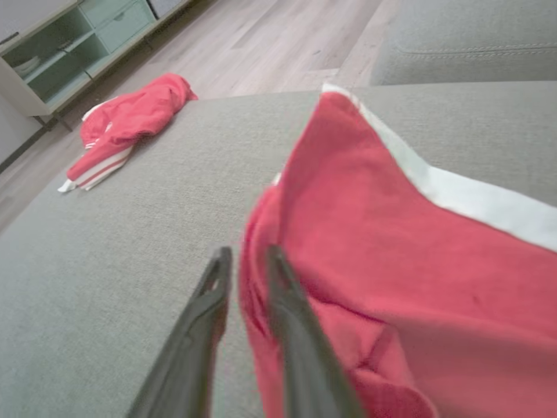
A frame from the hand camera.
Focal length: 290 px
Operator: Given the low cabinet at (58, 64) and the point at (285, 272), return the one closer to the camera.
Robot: the point at (285, 272)
